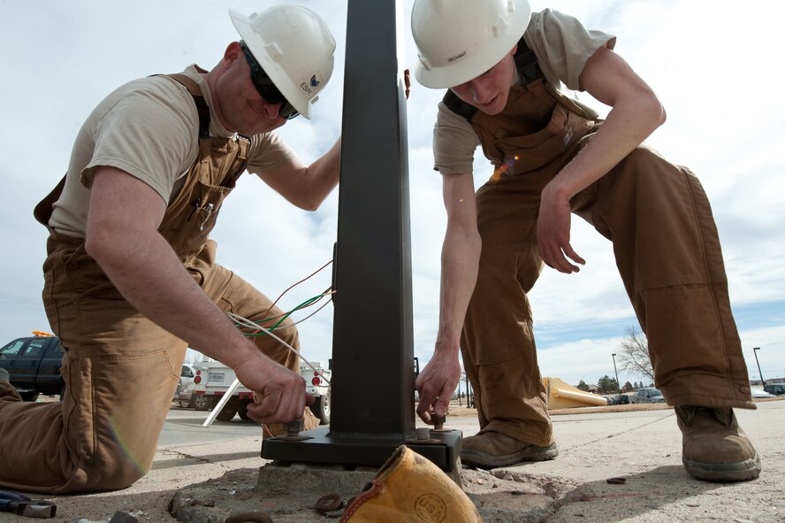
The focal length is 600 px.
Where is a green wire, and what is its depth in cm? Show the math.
Location: (283, 316)
Opposite edges: (246, 336), (323, 294)
Span in the image = sqrt((323 - 246)^2 + (336 - 294)^2) = 88 px
Physical span: about 21.6 cm
Depth = focal length * physical span / span in the image = 600 * 21.6 / 88 = 147.3 cm
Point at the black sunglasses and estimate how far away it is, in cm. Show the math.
Location: (267, 85)
Opposite edges: (240, 41), (291, 119)
Span in the image = sqrt((291 - 240)^2 + (119 - 41)^2) = 93 px
Physical span: about 21.4 cm
Depth = focal length * physical span / span in the image = 600 * 21.4 / 93 = 138.1 cm
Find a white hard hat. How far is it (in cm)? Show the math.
Location: (290, 50)
Opposite edges: (262, 11), (319, 90)
Span in the image = sqrt((319 - 262)^2 + (90 - 11)^2) = 97 px
Physical span: about 22.9 cm
Depth = focal length * physical span / span in the image = 600 * 22.9 / 97 = 141.6 cm
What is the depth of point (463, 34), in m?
1.344
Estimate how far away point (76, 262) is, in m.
1.442
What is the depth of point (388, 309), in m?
1.074
